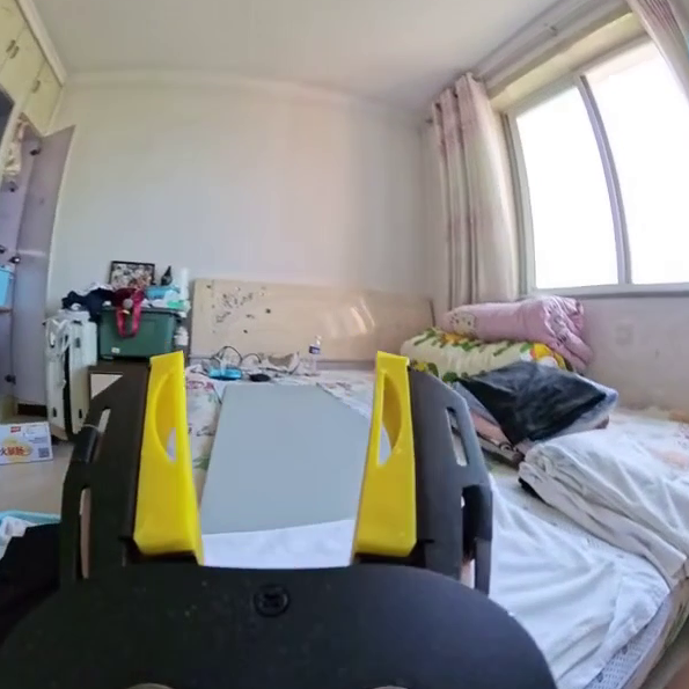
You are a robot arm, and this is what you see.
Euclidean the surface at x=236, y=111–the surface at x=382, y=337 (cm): 239
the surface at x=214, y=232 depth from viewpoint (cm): 231
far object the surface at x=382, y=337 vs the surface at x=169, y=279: surface at x=382, y=337
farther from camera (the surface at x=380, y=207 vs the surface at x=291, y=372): surface at x=380, y=207
